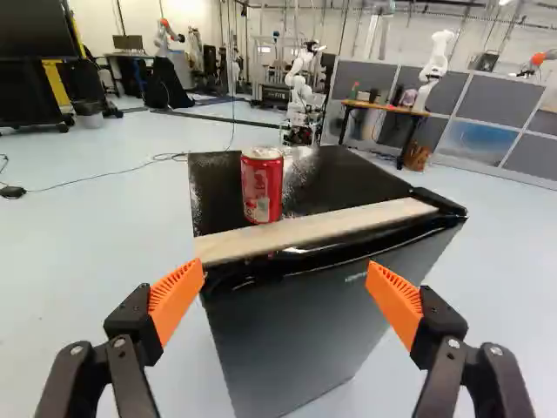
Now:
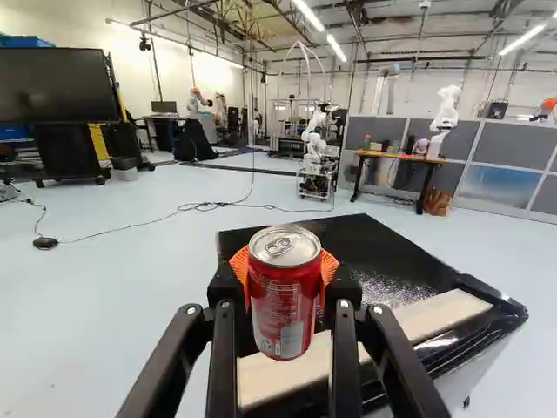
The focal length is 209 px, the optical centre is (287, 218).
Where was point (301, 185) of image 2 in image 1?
[285, 137]
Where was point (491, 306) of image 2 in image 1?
[436, 209]
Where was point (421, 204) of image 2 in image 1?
[402, 159]
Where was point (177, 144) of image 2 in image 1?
[147, 87]
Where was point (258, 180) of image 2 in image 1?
[240, 132]
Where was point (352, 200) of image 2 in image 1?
hidden
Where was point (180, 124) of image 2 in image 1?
[148, 63]
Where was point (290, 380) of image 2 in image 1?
[250, 247]
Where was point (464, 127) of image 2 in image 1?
[453, 79]
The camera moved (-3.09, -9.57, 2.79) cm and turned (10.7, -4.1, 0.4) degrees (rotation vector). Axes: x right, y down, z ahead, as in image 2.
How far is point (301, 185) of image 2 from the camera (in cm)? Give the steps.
In image 1: (285, 137)
Lens distortion: small
Corrected for the turn = (285, 137) rotated by (-10.7, 4.1, -0.4) degrees = (299, 179)
Disparity in y = 179 − 185 = -6 px, too small to triangulate
Depth by eye ≈ 323.4 cm
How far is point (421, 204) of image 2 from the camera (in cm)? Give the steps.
In image 1: (402, 159)
Lens distortion: small
Corrected for the turn = (402, 159) rotated by (-10.7, 4.1, -0.4) degrees = (417, 197)
Disparity in y = 197 − 204 = -7 px, too small to triangulate
Depth by eye ≈ 290.3 cm
